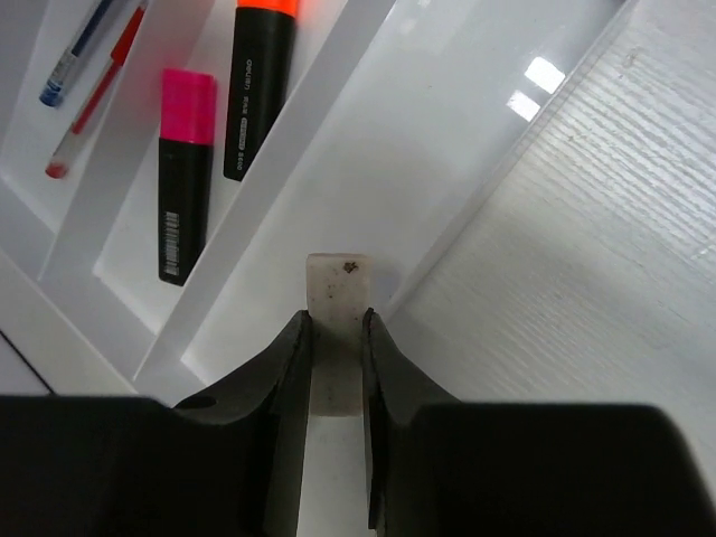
The camera sees the spot at (119, 368) at a depth of twenty-two centimetres.
The spot at (27, 286) sits twenty-nine centimetres from the camera.
The z-distance from the camera to the spot at (90, 177) is twenty-two centimetres.
As the crow flies, the spot at (262, 417) to the spot at (27, 286) is thirty-one centimetres.
The distance from the camera to the spot at (660, 231) is sixteen centimetres.
The distance between the lens and the spot at (262, 417) is seven centimetres.
